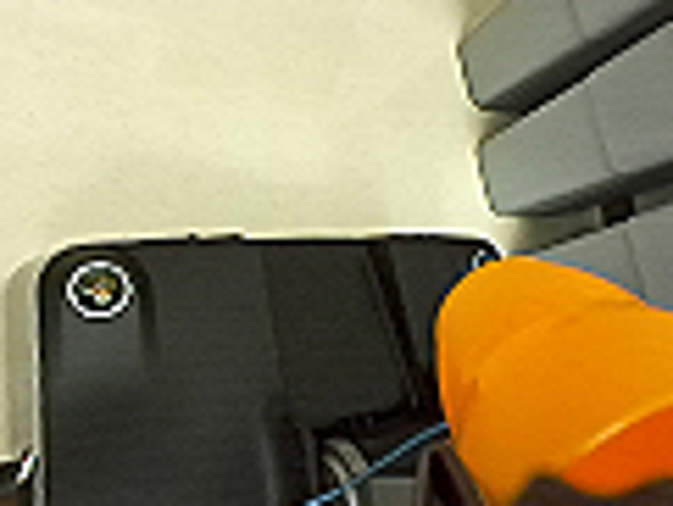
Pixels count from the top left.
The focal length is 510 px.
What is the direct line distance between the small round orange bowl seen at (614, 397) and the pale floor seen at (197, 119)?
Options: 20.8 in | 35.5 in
35.5 in

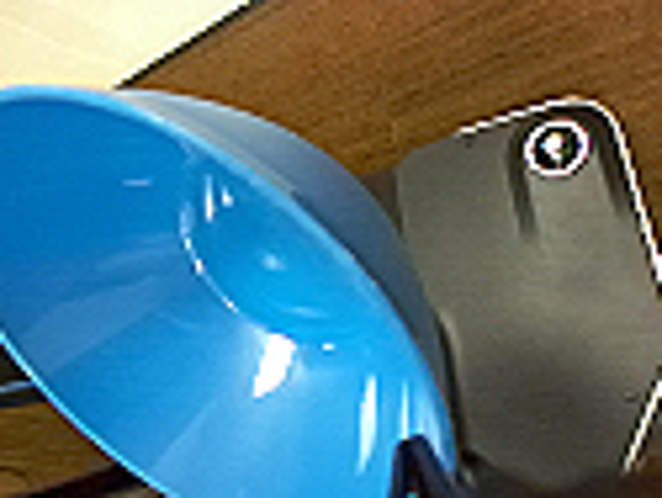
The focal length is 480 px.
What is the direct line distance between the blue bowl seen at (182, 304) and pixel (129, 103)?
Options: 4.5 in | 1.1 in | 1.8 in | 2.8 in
4.5 in

